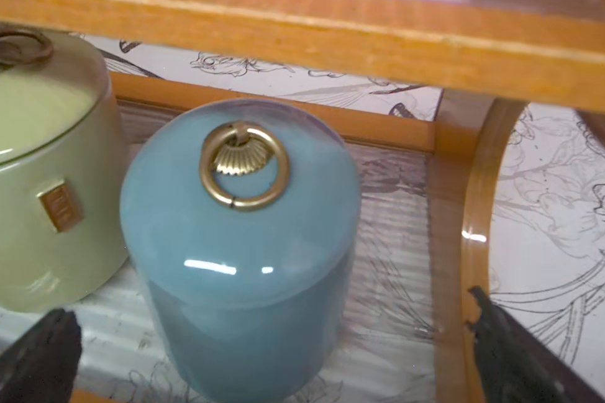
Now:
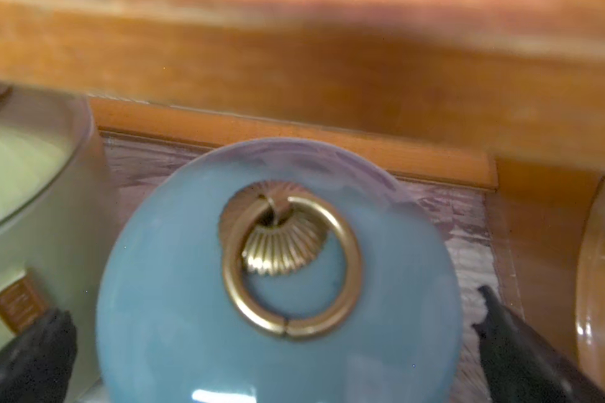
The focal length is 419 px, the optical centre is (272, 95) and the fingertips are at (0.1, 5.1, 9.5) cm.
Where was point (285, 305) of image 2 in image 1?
[238, 191]
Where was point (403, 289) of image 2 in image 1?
[318, 190]
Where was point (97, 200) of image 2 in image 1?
[113, 145]
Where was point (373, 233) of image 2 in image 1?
[300, 151]
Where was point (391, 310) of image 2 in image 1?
[308, 197]
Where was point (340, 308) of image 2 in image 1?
[272, 192]
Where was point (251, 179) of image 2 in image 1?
[226, 120]
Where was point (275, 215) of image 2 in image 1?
[237, 139]
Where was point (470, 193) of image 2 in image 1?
[414, 156]
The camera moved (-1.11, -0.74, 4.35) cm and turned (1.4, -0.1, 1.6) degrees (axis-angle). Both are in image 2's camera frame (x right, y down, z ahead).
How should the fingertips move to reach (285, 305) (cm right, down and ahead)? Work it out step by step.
Same point in image 1: (238, 191)
Lens distortion: small
Without the rotation = (238, 191) rotated by (-1.4, 0.1, -1.6) degrees = (241, 203)
Shift in y = 203 − 305 = -102 px
Pixels from centre = 203 − 95 = 108 px
Depth = (focal length × move down − pixels from centre × move ahead) ÷ shift = (419 × (-0.74) − 108 × 4.35) ÷ (-102) = (-310.06 − 469.8) ÷ (-102) = -779.86 ÷ (-102) = 7.6 cm
Right of the camera ≈ 0.3 cm
Down from the camera ≈ 3.6 cm
From the fingertips = (right, down, depth) − fingertips = (0.3, 3.6, 7.6) − (0.1, 5.1, 9.5) = (0.2, -1.5, -1.9) cm
Between the fingers? no
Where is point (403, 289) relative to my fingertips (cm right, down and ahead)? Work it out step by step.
Same point in image 1: (318, 190)
Lens distortion: small
Without the rotation = (318, 190) rotated by (-1.4, 0.1, -1.6) degrees = (322, 200)
Shift in y = 200 − 289 = -89 px
Pixels from centre = 200 − 95 = 105 px
Depth = (focal length × move down − pixels from centre × move ahead) ÷ shift = (419 × (-0.74) − 105 × 4.35) ÷ (-89) = (-310.06 − 456.75) ÷ (-89) = -766.81 ÷ (-89) = 8.6 cm
Right of the camera ≈ 2.7 cm
Down from the camera ≈ 3.7 cm
From the fingertips = (right, down, depth) − fingertips = (2.7, 3.7, 8.6) − (0.1, 5.1, 9.5) = (2.6, -1.4, -0.9) cm
Between the fingers? maybe
